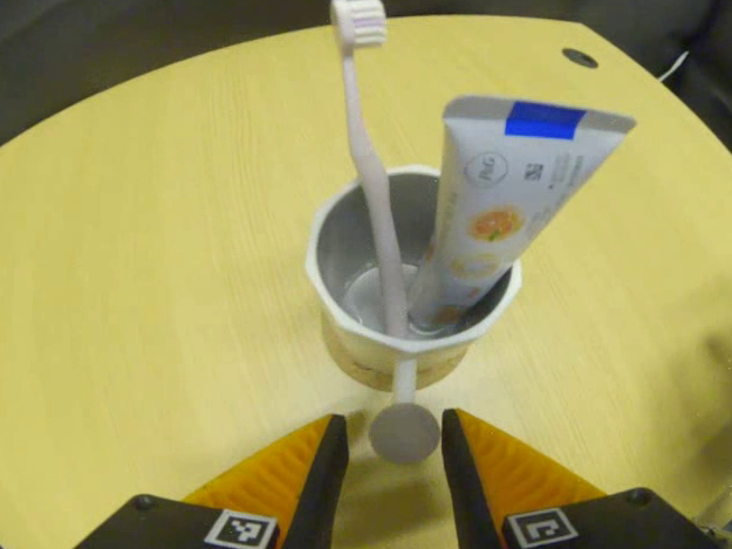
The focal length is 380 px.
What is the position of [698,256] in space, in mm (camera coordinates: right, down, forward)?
(341, -18, 272)

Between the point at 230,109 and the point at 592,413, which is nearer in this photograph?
the point at 592,413

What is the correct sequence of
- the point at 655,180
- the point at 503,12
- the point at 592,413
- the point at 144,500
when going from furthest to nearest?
1. the point at 503,12
2. the point at 655,180
3. the point at 592,413
4. the point at 144,500

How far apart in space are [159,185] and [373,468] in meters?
0.323

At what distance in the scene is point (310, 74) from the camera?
37.1 centimetres

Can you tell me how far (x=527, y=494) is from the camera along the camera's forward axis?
81 mm

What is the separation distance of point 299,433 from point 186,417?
0.489ft

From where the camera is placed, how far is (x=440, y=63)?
1.238ft

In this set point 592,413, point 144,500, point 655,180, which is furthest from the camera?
point 655,180

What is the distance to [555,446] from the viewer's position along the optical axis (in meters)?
0.212

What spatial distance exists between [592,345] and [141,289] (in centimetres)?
35.9

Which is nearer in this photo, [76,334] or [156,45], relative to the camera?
[76,334]

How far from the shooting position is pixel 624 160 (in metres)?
0.320

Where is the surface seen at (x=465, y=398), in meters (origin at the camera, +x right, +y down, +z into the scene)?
(0.064, 0.093, 0.227)

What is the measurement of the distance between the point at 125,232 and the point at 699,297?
0.546 metres

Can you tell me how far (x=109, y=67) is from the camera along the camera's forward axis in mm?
357

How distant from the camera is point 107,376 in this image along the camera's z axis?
23.7cm

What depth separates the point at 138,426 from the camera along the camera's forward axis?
0.222 m

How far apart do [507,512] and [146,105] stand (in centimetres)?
52.4

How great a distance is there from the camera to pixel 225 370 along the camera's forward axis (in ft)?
0.795

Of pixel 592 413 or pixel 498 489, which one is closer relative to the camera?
pixel 498 489

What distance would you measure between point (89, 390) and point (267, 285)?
0.188 meters

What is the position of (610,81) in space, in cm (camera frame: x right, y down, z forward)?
(34.8, -31.5, 38.4)
